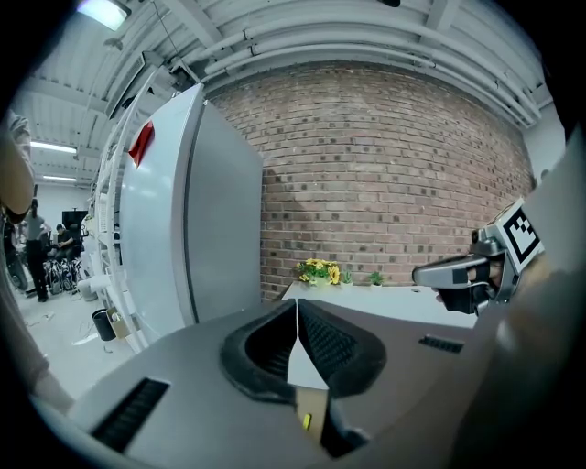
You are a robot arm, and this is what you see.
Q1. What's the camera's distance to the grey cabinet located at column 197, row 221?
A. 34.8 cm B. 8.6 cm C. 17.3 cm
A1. A

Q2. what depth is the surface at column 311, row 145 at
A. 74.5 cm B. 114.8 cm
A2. A

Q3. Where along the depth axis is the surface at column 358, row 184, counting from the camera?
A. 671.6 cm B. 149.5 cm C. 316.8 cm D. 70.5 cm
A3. D

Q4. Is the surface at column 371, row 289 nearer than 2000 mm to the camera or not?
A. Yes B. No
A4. A

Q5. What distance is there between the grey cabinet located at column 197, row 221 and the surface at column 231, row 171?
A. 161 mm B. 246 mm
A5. B

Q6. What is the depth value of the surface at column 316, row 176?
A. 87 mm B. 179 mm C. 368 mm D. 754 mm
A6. D

